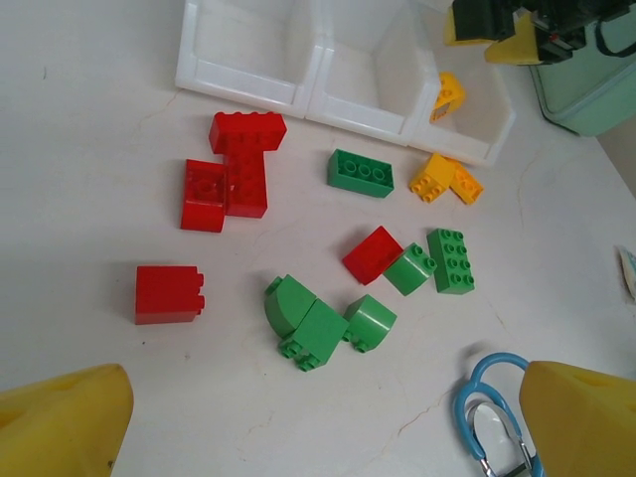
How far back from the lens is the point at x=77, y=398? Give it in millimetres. Looks like 75 millimetres.
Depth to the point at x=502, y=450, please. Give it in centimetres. 34.0 centimetres.
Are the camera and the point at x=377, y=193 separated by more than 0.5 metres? no
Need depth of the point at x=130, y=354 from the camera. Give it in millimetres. It's 257 millimetres away.
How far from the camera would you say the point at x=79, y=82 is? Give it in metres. The point at x=79, y=82 sits about 0.325 metres away.
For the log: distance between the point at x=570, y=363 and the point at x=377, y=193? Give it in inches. Around 11.1 inches, point to point.
